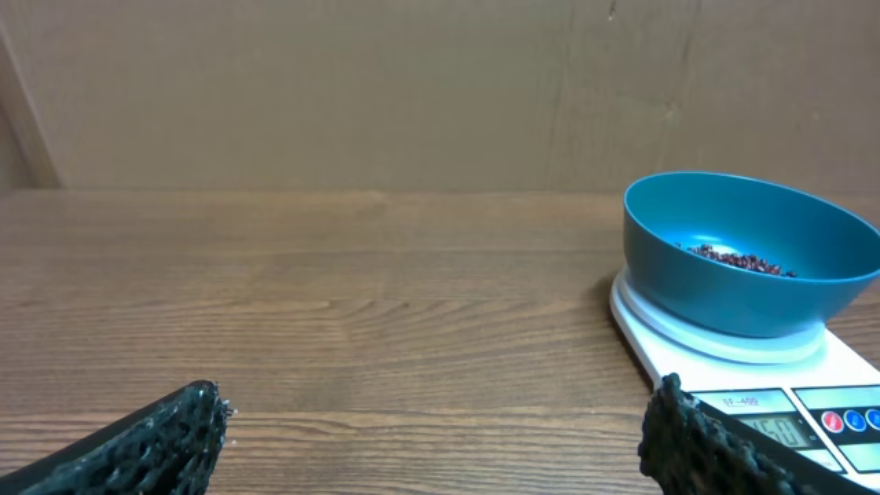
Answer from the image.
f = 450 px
(1) Is the gap between the fingertips and the display near column 777, row 425 smaller than 40 cm? Answer in JSON.
Solution: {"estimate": true}
(2) Moving forward 6 cm along where it's aimed, does the hand stay short of the scale near column 792, row 384? Answer in JSON.
Solution: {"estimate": true}
(3) Compared with the jaws, is the scale near column 792, row 384 on the left or the right? Answer in JSON.
Solution: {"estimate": "right"}
(4) Where is the bowl near column 747, row 215 left-right relative to the gripper fingers, and how far, in cm? Roughly is fine. Answer in JSON. Count right as positive.
Solution: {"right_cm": 27}
(5) How far forward along the tool axis does the bowl near column 747, row 215 sit relative to the gripper's fingertips, in cm? Roughly is fine. Answer in JSON.
Solution: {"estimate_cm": 29}
